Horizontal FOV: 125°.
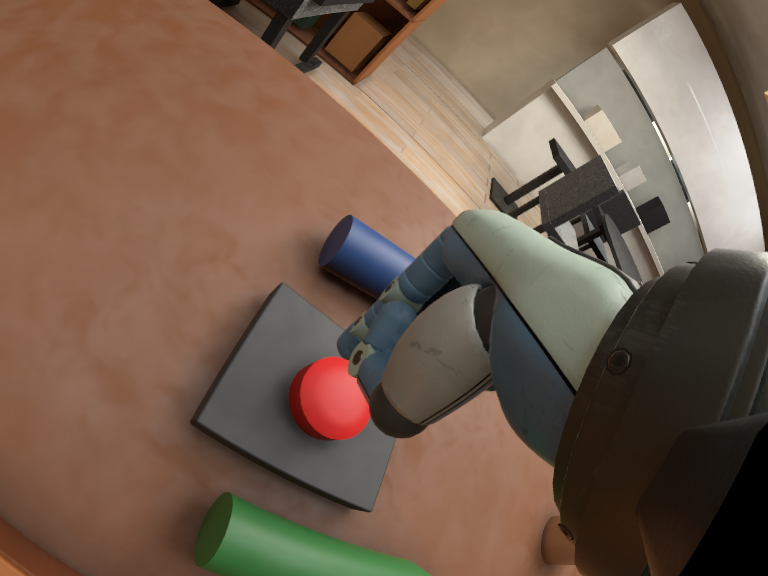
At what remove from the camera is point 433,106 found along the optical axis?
2.752 m

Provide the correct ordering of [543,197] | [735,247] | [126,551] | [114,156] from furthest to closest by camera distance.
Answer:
[735,247] > [543,197] > [114,156] > [126,551]

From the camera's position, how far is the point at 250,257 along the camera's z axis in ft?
0.813

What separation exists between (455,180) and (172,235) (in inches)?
93.80

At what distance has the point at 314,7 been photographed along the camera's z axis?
1071 millimetres

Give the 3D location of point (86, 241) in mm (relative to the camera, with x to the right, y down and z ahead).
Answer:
(-190, -30, 167)

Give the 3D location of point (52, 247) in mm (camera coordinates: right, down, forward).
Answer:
(-207, -25, 150)

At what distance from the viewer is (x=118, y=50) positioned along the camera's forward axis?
215mm

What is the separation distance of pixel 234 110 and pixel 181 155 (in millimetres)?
85

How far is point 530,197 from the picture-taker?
3497 millimetres

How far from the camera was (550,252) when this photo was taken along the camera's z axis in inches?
2.86

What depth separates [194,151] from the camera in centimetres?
24.5

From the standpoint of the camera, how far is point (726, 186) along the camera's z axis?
246.2cm

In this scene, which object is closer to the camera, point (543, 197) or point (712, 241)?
point (543, 197)

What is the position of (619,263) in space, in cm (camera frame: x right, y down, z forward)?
(149.3, -15.5, 188.4)

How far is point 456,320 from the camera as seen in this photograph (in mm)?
77

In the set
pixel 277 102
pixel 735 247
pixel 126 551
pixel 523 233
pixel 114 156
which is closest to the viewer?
pixel 523 233

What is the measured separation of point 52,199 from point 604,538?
29.2cm

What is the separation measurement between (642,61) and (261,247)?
3.687 meters

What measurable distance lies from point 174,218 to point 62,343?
11.7 cm

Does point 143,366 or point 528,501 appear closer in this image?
point 143,366

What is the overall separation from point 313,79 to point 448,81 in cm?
226.6

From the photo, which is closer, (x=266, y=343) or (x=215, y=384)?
(x=215, y=384)
